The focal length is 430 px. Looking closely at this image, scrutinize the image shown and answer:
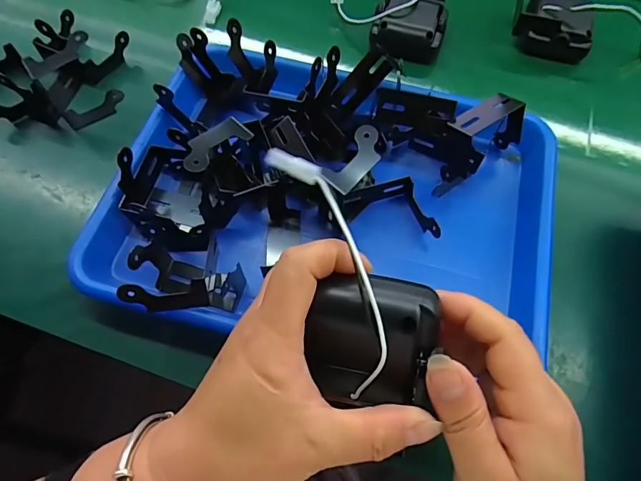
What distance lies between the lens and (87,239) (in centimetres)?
31.2

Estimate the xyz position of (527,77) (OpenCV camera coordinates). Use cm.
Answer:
(21.9, -17.1, 45.3)

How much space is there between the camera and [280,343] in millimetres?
181

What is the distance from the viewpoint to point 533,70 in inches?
18.10

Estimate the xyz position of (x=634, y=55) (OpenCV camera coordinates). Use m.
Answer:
(0.324, -0.191, 0.440)

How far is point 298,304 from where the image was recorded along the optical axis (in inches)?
7.29

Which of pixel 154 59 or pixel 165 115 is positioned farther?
pixel 154 59

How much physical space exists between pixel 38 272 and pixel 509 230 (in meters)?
0.362

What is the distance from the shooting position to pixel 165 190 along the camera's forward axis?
0.367 metres

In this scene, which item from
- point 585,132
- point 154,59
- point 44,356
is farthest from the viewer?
point 44,356

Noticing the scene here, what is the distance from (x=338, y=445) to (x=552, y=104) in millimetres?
404

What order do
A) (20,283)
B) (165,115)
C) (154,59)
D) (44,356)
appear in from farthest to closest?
(44,356) > (154,59) > (165,115) > (20,283)

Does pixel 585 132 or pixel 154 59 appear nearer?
pixel 585 132

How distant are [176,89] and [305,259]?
0.264 m

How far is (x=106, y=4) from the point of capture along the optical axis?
47.8 centimetres

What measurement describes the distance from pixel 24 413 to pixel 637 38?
0.930m

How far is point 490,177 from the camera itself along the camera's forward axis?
377 millimetres

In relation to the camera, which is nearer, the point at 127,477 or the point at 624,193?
the point at 127,477

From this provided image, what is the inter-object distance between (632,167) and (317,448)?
373 mm

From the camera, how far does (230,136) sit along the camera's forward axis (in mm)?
303

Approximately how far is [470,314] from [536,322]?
0.127m

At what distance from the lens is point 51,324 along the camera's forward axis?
31.0cm

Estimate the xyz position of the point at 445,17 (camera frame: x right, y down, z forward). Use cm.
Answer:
(12.6, -22.4, 43.5)
